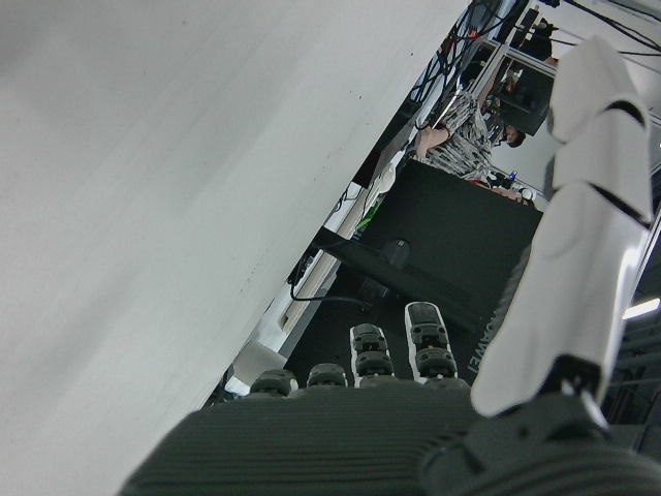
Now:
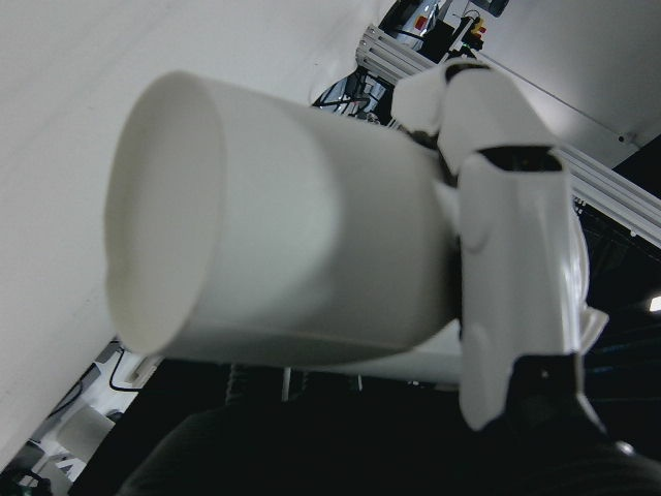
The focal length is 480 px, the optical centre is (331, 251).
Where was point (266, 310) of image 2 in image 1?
out of view
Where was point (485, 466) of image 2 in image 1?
on the gripper
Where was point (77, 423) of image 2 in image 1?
[250, 352]
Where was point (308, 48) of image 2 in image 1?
out of view
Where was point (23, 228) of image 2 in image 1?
[327, 40]
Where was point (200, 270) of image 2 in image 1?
out of view
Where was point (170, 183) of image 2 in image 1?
out of view
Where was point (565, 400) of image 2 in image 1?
on the gripper
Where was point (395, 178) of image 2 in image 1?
out of view
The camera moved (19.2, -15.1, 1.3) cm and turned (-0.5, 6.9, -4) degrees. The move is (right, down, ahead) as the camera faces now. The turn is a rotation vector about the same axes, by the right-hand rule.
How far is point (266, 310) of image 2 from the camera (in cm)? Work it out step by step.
Same point in image 1: out of view, so can't triangulate
Depth by eye ≈ 10.5 cm
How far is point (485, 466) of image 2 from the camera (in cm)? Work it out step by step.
Same point in image 1: it moves with the camera, so can't triangulate
Depth by eye ≈ 9.9 cm
